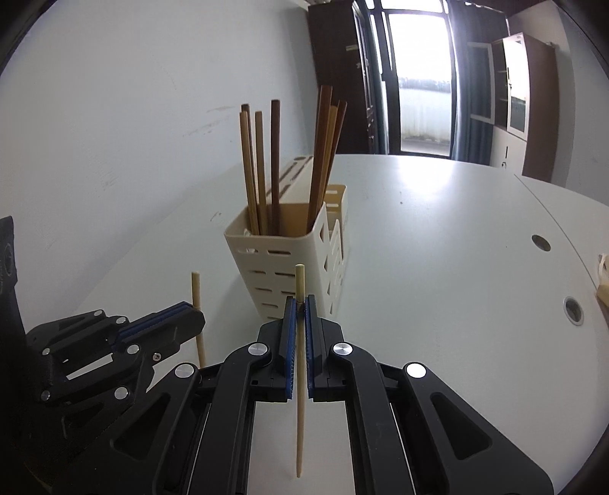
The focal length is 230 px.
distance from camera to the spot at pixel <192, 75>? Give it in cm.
59.9 centimetres
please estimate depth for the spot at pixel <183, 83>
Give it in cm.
58.1 centimetres
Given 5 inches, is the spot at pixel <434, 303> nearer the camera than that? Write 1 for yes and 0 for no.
0
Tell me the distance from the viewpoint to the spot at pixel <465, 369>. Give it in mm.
175 millimetres
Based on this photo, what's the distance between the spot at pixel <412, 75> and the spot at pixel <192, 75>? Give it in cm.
255.5 centimetres
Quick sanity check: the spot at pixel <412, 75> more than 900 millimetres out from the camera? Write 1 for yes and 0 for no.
1
